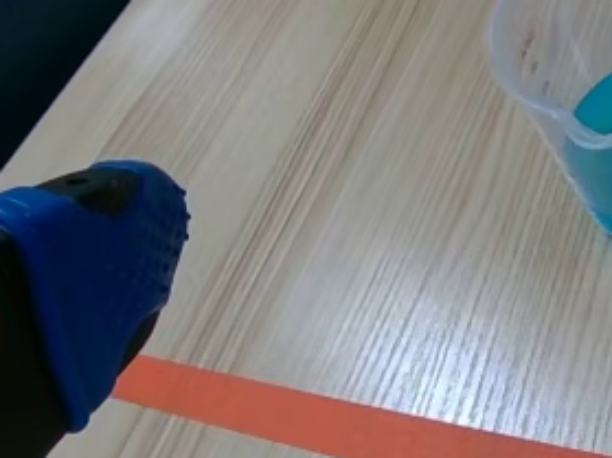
The spot at <457, 259> further away than the spot at <472, 448>?
[A] Yes
[B] No
-> A
Checking: how far is the spot at <378, 375> from my camera right now?
[A] 313mm
[B] 514mm
-> A
What is the true 3D distance from the spot at <227, 189> to the spot at <457, 259>?
[A] 137mm
[B] 74mm
[C] 41mm
[D] 251mm
-> A
